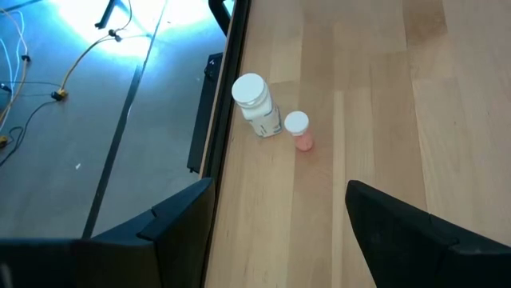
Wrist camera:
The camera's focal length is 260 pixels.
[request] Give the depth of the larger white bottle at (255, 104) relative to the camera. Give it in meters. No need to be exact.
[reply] 0.29 m.
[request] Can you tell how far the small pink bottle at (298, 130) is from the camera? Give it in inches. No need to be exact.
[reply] 11 in.
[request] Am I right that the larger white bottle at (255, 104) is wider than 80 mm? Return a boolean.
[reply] False
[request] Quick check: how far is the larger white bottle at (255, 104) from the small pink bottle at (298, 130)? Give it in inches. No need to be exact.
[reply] 2 in.
